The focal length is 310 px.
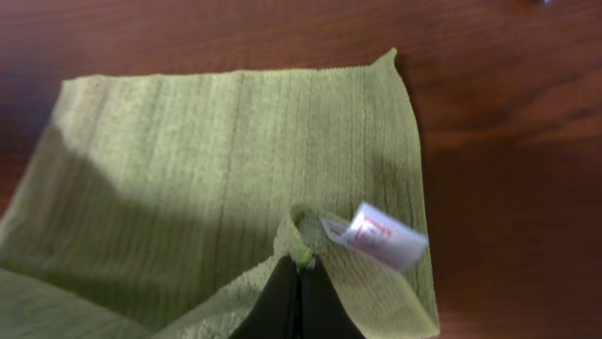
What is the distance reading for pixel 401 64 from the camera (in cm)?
21.0

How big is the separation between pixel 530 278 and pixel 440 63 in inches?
5.45

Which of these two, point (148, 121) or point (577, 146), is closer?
point (577, 146)

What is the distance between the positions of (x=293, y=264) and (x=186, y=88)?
19.6 centimetres

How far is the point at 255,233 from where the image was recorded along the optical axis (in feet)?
0.624

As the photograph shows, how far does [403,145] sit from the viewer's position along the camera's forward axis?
0.191 m

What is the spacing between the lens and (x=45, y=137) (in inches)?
9.90

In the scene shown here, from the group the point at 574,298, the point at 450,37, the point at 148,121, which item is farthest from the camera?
the point at 148,121

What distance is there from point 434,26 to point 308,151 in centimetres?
12.6

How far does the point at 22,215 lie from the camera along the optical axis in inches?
9.09

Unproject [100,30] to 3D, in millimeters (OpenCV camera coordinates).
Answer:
(-185, -128, 282)

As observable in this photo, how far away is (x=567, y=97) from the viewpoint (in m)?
0.182

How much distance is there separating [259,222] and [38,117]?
225 mm

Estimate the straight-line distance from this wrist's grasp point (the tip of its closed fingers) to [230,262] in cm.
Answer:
10.4

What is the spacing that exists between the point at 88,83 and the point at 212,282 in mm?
207

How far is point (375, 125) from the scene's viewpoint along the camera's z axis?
0.652 ft

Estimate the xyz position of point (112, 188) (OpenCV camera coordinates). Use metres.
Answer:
(-0.137, 0.015, 0.223)

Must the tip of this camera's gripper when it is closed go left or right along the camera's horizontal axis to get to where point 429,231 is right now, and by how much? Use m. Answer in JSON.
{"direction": "right", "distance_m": 0.075}

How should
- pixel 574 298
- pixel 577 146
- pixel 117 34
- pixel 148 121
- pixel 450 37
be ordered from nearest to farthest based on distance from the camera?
pixel 574 298
pixel 577 146
pixel 450 37
pixel 148 121
pixel 117 34

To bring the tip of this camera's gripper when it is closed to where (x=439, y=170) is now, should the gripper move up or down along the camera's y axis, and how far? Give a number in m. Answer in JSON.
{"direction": "up", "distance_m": 0.033}

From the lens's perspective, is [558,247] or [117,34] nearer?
[558,247]

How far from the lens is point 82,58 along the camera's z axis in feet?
0.898

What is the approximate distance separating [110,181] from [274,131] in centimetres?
12.9

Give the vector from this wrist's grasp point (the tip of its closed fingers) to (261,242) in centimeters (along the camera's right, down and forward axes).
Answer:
(-2.3, 1.1, 9.3)

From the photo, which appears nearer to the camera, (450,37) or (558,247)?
(558,247)

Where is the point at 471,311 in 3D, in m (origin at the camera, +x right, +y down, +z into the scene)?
(0.090, 0.074, 0.157)

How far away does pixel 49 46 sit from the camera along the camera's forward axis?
288 millimetres
